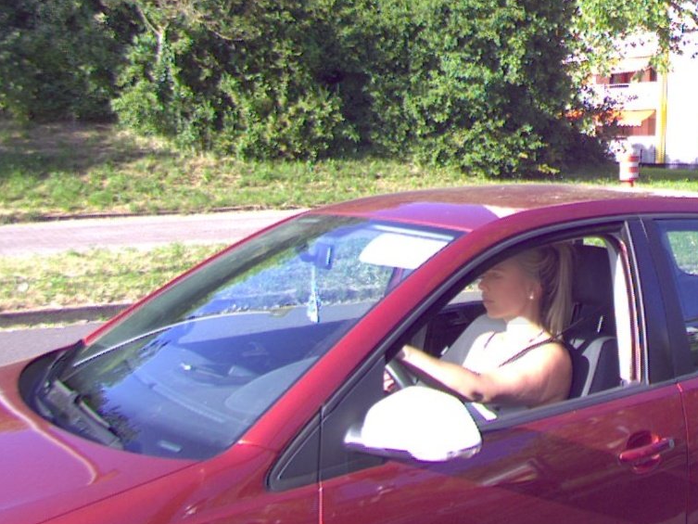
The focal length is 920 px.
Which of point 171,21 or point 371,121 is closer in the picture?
point 171,21

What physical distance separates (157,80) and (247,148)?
88.9 inches

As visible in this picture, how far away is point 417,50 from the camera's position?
22023mm

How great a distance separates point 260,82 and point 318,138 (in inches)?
68.8

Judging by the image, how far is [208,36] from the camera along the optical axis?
69.9ft

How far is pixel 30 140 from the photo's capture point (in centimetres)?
1956

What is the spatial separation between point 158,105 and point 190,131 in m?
0.81

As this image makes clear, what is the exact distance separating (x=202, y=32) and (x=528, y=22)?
776cm

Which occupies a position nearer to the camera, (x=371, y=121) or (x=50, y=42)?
(x=50, y=42)

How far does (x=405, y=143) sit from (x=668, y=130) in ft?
92.7

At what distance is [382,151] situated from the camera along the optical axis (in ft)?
71.5

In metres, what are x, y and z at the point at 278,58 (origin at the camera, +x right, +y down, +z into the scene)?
(-1.53, -4.36, 21.02)

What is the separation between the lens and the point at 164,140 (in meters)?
20.1

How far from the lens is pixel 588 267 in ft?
12.4

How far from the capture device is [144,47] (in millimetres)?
20377

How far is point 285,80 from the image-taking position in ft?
67.7

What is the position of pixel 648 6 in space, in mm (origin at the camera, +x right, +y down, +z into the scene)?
(6726, -5583, 19762)

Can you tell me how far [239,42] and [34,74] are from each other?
4163mm

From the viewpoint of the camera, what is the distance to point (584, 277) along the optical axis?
3978 mm

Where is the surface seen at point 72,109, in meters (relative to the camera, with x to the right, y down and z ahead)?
(-5.61, -3.12, 20.69)

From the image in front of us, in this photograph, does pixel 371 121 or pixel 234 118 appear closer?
pixel 234 118
